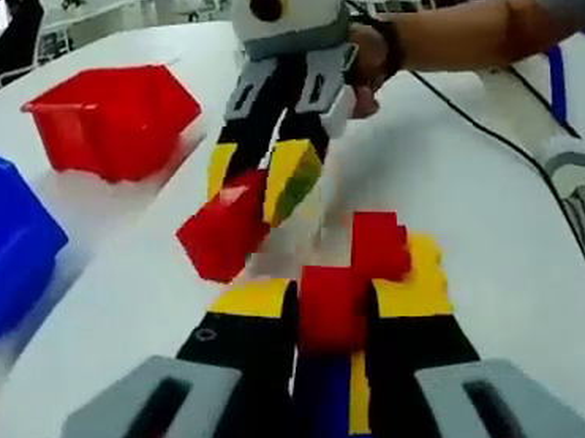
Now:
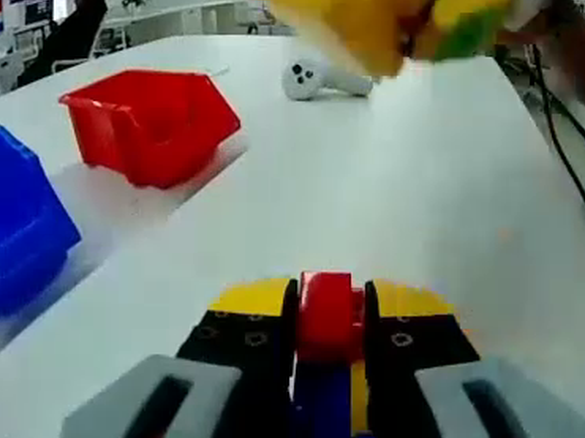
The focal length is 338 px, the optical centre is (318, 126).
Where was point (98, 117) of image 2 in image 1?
[64, 120]
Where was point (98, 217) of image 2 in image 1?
[79, 218]
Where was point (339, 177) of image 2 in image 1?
hidden
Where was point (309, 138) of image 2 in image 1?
hidden
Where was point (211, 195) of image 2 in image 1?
[183, 180]
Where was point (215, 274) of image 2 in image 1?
hidden
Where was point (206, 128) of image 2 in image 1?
[169, 117]
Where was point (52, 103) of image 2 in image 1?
[16, 113]
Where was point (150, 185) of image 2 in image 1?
[124, 180]
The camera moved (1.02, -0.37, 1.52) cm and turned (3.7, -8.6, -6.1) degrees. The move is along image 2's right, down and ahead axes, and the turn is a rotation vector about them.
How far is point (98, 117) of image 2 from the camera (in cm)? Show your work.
Same point in image 1: (64, 120)
Lens distortion: too large to triangulate
Depth by eye ≈ 28.4 cm
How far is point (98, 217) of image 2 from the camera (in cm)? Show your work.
Same point in image 1: (79, 218)
Lens distortion: too large to triangulate
Depth by eye ≈ 23.5 cm
